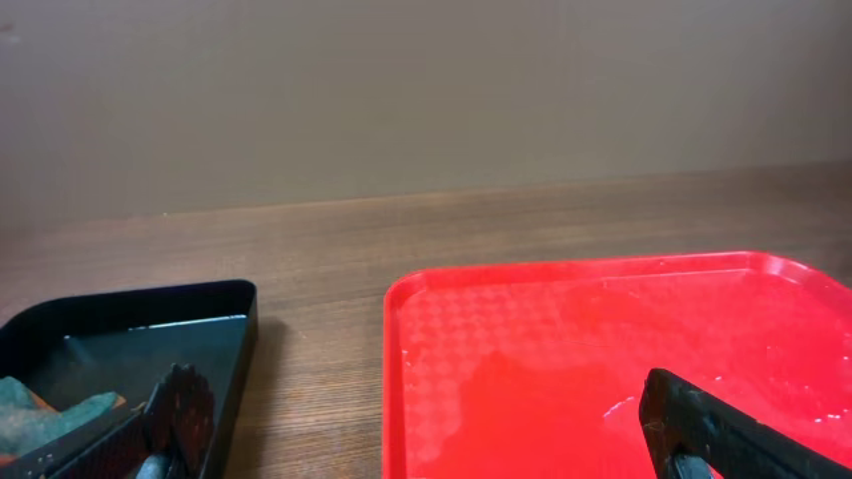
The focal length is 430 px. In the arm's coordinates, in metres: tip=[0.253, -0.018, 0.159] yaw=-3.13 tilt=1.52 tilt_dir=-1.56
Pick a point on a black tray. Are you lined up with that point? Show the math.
Black tray: pixel (99, 343)
Going straight down, the gripper lands: below the image
Gap right in the image ~ -0.274 m
Gap up in the image ~ 0.200 m
Image right, in the arm's axes = (cos(yaw), sin(yaw)) = (cos(-3.13), sin(-3.13)) = (-1.000, -0.012)
Image up, in the arm's axes = (-sin(yaw), cos(yaw)) = (0.012, -1.000)
Move = gap right * image right + gap up * image up = -0.274 * (-1.000, -0.012) + 0.200 * (0.012, -1.000) = (0.276, -0.197) m
Target = tip + move = (0.253, -0.018) + (0.276, -0.197) = (0.529, -0.215) m
Distance to move = sqrt(0.276**2 + (-0.197)**2) = 0.339 m
Lined up (within 0.02 m)? 0.339 >= 0.02, so no
